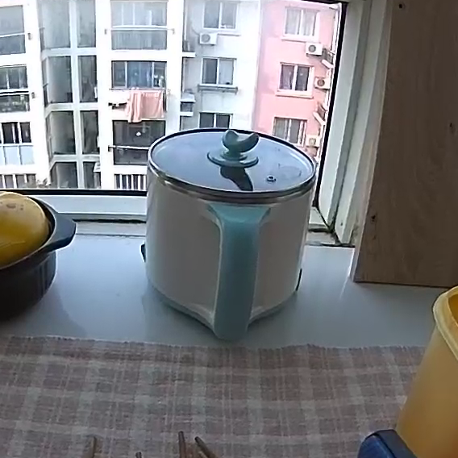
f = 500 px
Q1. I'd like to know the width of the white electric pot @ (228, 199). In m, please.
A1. About 0.156 metres.

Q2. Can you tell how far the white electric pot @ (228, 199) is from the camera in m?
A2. About 0.414 metres.

